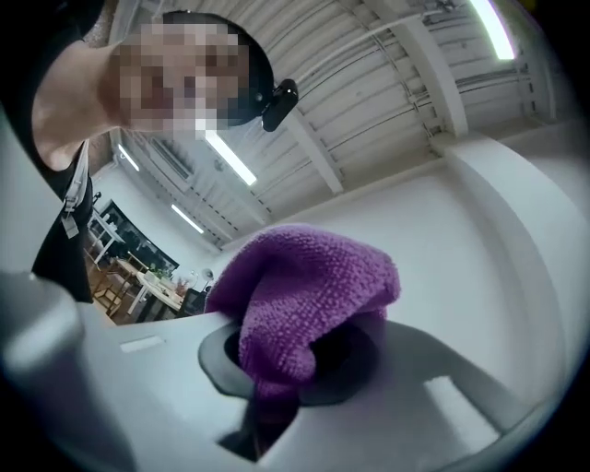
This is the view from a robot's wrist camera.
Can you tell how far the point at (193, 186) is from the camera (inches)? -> Depth: 122.9 in.
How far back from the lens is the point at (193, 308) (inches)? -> Estimated at 38.5 in.
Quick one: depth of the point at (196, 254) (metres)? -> Somewhere near 4.043 m.
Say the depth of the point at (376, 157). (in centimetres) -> Estimated at 149.7 cm.
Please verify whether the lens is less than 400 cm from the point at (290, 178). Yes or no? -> yes
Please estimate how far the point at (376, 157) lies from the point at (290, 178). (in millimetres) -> The distance is about 1294 mm.
